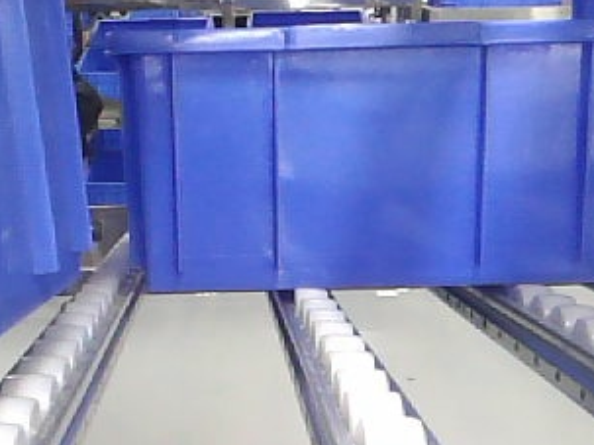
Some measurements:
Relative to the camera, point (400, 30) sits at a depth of 62.2 centimeters.
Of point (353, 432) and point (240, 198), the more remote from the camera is point (240, 198).
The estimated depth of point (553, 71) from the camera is 64.1 centimeters.
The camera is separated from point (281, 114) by 63.5 centimeters.
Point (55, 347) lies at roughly 47.2 centimeters from the camera.
